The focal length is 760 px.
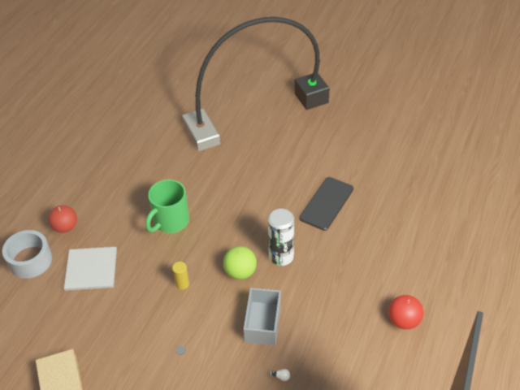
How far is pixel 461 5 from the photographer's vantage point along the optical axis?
223.5 centimetres

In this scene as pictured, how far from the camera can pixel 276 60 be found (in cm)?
208.8

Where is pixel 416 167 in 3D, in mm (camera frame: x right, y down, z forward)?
(372, -65, 1811)

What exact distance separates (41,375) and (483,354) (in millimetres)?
849

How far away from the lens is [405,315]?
1.48 meters

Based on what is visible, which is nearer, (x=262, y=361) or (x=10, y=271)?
(x=262, y=361)

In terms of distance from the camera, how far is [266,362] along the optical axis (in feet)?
4.86

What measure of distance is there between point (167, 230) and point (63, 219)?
227 millimetres

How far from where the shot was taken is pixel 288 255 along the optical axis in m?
1.61

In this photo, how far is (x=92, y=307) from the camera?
61.95 inches

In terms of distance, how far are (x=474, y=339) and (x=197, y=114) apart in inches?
41.57

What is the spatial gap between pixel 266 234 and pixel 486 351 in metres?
0.52

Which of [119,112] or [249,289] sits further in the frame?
[119,112]

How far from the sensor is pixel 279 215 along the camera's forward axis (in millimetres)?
1549

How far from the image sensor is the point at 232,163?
183.4 cm

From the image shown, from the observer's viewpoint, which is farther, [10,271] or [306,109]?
[306,109]

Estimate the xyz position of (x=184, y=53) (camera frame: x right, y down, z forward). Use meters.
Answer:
(-0.211, -0.394, 2.119)
